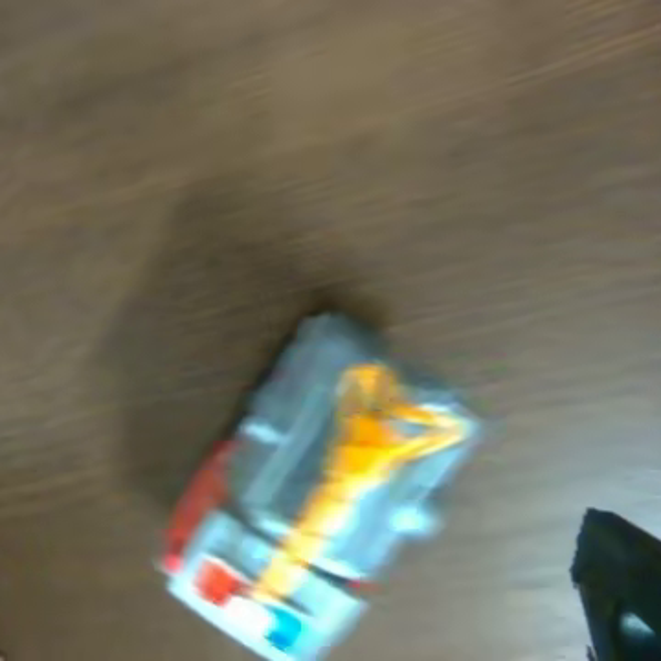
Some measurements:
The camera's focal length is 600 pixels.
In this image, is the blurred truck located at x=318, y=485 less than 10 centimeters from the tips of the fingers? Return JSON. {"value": true}
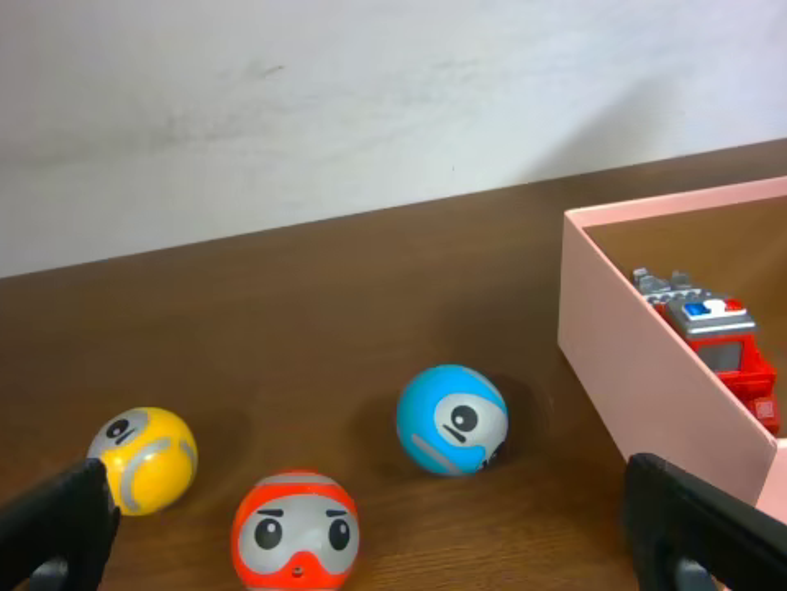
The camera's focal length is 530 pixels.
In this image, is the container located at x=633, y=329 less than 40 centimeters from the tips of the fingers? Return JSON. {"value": true}
